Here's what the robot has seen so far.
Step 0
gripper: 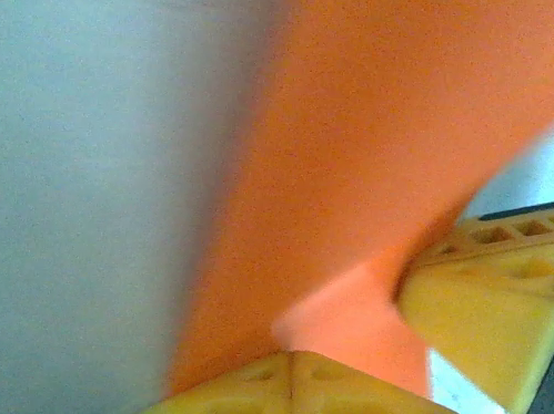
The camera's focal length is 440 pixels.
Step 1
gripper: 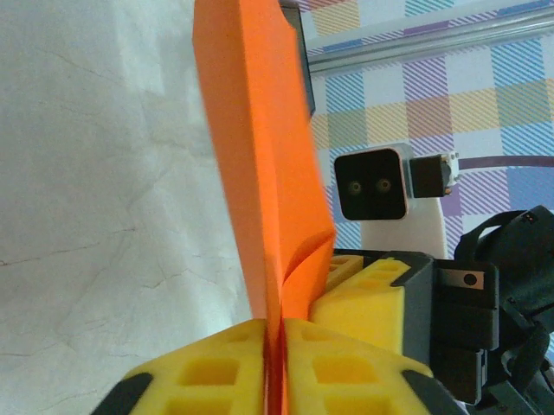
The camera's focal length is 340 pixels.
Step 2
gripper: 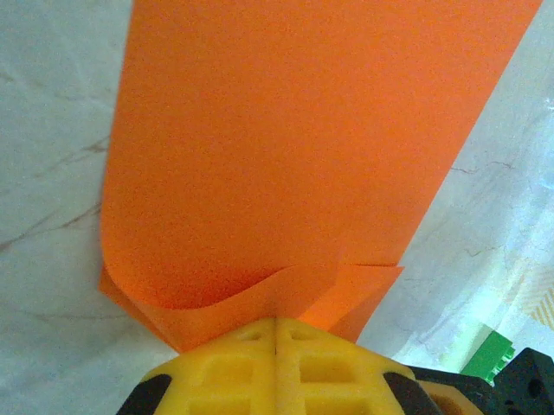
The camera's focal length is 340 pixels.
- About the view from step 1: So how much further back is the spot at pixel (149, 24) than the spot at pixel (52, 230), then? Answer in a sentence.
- I'd say 10.1 cm.
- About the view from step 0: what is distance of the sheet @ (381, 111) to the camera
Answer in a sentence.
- That's 8.2 cm.
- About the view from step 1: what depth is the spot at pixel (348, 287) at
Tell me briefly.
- Roughly 14.1 cm.
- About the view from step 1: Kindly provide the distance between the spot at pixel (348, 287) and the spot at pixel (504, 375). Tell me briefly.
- About 17.1 cm, straight-line.
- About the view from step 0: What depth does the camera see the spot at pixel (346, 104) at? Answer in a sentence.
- It's 7.4 cm away.
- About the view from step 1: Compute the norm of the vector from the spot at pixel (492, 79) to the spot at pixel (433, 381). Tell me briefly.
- approx 81.9 cm
